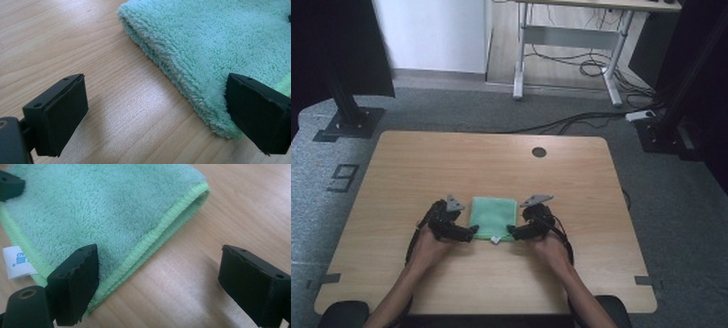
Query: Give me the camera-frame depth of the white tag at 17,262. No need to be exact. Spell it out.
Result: One hundred two millimetres.
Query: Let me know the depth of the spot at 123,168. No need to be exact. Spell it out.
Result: Ninety-eight millimetres.
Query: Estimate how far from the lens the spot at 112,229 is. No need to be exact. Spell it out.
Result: Ninety-two millimetres.
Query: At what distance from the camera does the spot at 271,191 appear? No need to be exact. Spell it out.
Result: One hundred thirty-three millimetres.
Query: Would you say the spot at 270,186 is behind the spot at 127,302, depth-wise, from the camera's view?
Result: Yes.
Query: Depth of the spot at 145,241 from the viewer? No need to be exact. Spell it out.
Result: Eighty-six millimetres.
